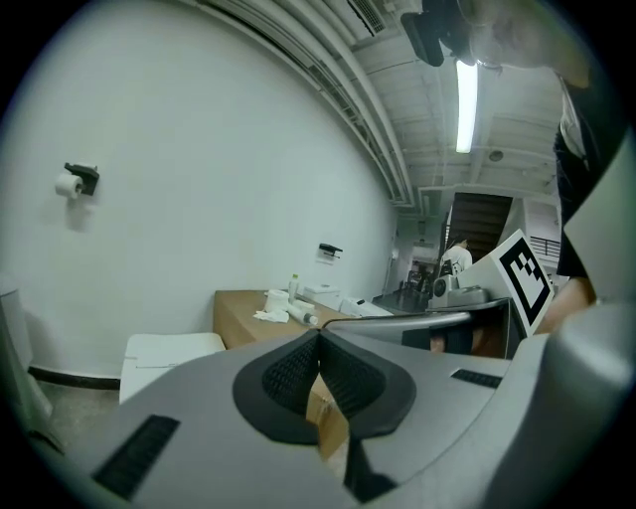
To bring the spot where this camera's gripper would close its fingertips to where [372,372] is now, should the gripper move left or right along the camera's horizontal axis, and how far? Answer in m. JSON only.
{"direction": "right", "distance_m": 0.018}

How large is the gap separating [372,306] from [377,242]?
1.291 metres

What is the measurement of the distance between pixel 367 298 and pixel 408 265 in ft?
7.149

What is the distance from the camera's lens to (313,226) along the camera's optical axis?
1293mm

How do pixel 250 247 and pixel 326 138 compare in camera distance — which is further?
pixel 326 138

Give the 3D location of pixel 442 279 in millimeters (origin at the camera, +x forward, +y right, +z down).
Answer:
(126, 131, 24)

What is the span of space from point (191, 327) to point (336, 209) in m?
1.535

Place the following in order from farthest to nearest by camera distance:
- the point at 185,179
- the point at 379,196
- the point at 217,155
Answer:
the point at 379,196 > the point at 217,155 > the point at 185,179

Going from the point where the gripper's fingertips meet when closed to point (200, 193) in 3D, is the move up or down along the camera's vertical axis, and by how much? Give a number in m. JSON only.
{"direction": "up", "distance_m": 0.374}

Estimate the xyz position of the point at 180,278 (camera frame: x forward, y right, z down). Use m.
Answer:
(0.605, -0.678, 0.116)

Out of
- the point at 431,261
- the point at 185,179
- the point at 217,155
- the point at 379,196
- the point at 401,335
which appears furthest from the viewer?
the point at 431,261

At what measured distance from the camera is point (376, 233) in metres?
2.464

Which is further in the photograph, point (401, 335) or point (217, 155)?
point (217, 155)

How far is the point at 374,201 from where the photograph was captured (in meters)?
2.270

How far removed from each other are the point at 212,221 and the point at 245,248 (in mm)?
252

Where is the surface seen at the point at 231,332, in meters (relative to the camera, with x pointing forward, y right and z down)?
(0.530, -0.343, 0.313)

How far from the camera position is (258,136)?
0.789 meters

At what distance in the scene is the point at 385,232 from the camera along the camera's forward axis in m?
2.880

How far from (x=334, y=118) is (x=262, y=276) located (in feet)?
5.771

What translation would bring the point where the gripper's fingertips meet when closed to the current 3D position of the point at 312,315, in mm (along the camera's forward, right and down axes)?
(544, -19, 217)

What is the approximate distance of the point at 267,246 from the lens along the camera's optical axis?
0.986 metres

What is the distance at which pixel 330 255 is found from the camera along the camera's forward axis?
154.7cm

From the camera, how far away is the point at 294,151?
3.333 ft

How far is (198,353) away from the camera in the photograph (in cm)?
42.8

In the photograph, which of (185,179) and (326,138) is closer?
(185,179)

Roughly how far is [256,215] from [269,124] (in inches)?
25.80

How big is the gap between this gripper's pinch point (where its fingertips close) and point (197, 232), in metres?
0.831
